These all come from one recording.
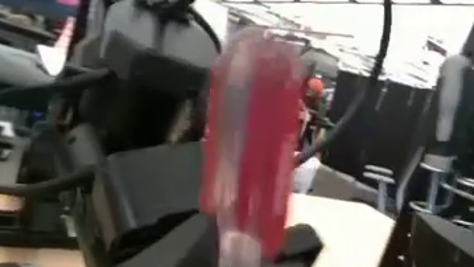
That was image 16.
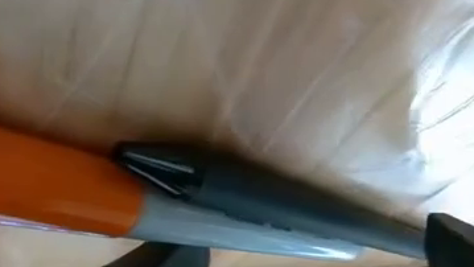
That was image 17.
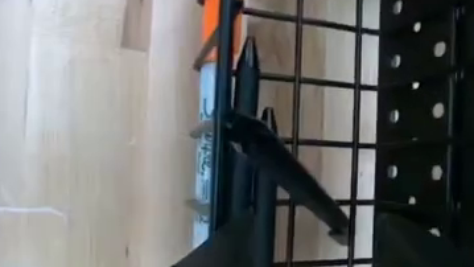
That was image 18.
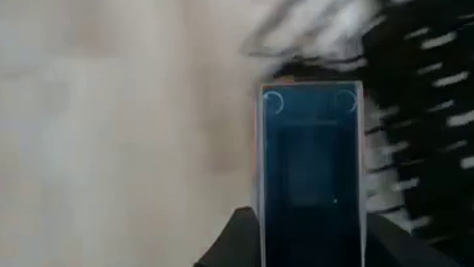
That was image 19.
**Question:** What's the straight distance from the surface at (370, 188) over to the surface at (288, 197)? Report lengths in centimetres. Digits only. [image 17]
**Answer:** 3.0

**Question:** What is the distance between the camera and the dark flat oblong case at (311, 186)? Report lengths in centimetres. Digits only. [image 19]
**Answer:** 9.4

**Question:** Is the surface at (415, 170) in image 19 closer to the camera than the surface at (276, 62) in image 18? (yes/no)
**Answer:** No

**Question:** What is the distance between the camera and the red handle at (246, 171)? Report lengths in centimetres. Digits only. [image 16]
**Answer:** 11.1

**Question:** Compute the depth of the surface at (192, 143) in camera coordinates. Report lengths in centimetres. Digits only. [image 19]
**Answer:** 23.8

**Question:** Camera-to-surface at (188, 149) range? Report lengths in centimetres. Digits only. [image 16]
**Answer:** 19.2

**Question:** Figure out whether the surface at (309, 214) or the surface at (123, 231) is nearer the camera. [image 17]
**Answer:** surface at (123, 231)

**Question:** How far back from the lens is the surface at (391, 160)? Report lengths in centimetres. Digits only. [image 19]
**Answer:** 27.1

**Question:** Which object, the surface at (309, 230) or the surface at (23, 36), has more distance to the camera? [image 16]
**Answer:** surface at (23, 36)

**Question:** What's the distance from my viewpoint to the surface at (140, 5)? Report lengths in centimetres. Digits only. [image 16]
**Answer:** 23.4

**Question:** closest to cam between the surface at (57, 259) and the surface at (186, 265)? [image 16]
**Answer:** surface at (186, 265)

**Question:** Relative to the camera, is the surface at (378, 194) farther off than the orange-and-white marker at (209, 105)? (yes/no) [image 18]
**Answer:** Yes

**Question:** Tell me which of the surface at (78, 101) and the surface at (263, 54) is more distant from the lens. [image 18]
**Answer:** surface at (263, 54)

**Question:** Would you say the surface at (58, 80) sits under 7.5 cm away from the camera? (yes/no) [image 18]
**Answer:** No

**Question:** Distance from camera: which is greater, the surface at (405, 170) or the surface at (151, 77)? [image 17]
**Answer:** surface at (405, 170)

